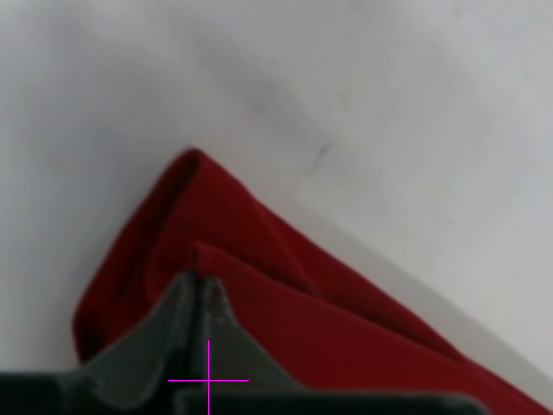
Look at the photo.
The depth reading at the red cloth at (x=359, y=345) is 24 cm.
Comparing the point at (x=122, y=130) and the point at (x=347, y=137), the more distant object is the point at (x=347, y=137).
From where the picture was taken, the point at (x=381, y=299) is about 25 cm away.
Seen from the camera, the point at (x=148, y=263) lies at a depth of 20 cm.
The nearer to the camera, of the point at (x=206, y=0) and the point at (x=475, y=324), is the point at (x=206, y=0).
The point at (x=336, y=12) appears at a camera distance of 21 cm.
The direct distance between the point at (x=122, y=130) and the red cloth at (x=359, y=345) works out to 14 cm.
